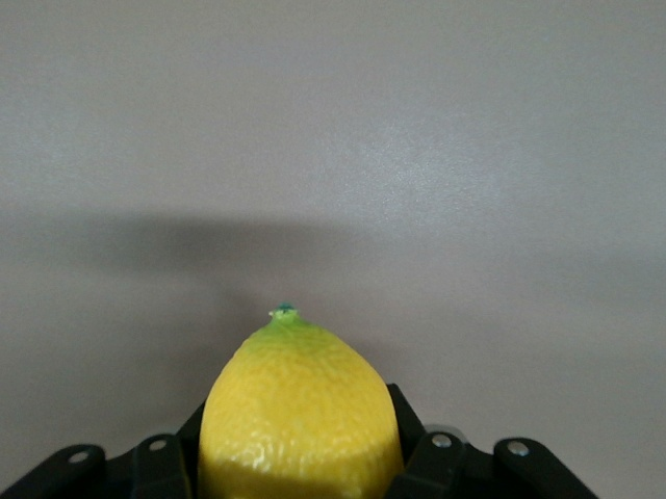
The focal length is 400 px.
What is the distance between the camera and the surface at (640, 20), in inches? -> approx. 8.3 in
What is the distance between the camera and the surface at (372, 396), in inches? -> approx. 4.4 in
What is the distance between the camera and the surface at (52, 313), in inches? -> approx. 8.6 in
What is the distance between the camera and the surface at (205, 460), in inches? -> approx. 4.2 in
What is the distance between the camera and the surface at (352, 393), in inches? -> approx. 4.2 in
What is the distance between the camera and the surface at (559, 335), in inches? -> approx. 9.0 in
How far are the surface at (205, 460) and the surface at (389, 44) from each other, in inches? -> approx. 8.0 in
